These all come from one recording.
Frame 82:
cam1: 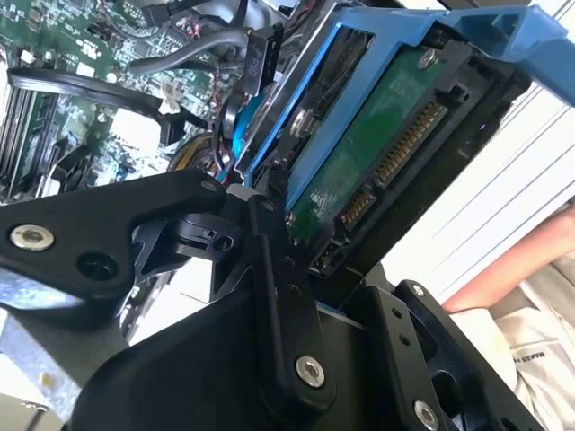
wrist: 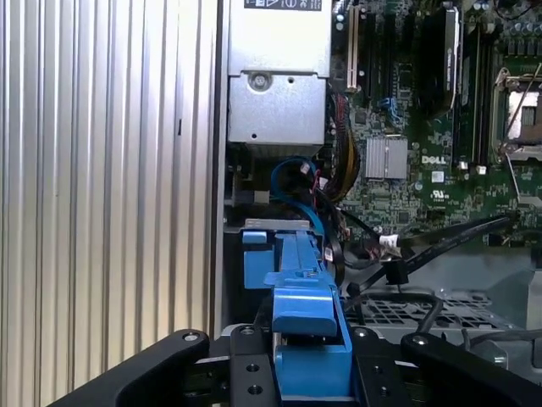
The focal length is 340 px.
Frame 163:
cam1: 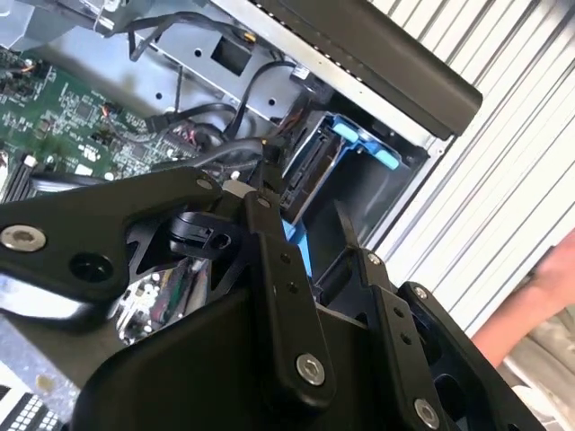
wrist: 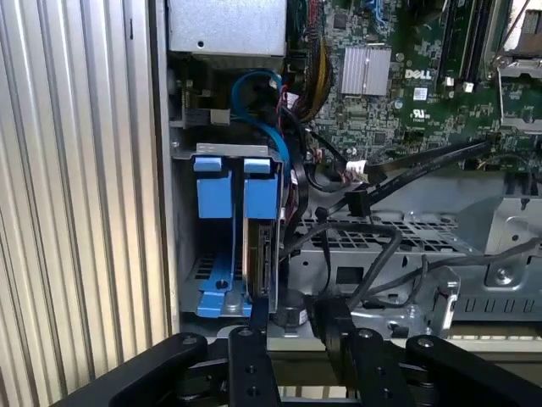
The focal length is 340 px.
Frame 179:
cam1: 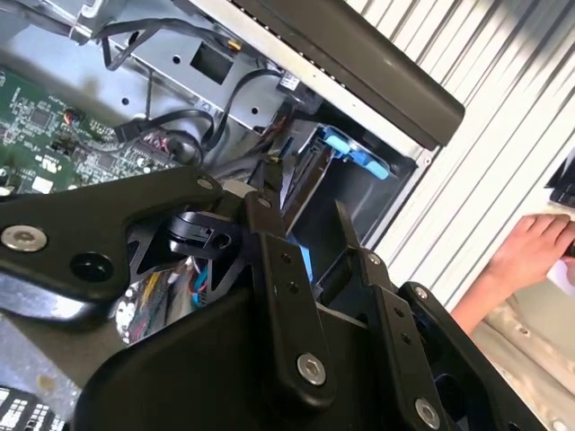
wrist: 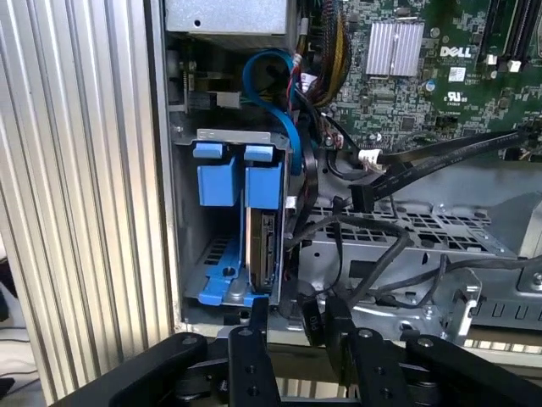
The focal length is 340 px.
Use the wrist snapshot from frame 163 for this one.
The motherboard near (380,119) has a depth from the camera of 335 millimeters.
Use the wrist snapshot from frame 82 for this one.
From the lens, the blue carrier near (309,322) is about 104 millimeters away.
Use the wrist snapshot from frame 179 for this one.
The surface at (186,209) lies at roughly 240 millimeters from the camera.
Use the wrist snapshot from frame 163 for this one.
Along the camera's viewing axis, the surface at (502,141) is 342 millimeters out.
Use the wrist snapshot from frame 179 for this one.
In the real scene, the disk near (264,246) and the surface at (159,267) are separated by 81 millimeters, point to point.
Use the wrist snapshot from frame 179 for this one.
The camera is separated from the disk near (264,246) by 226 millimeters.
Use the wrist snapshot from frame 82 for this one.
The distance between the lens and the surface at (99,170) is 385 millimeters.
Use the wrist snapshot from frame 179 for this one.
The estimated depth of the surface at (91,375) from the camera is 498 millimeters.
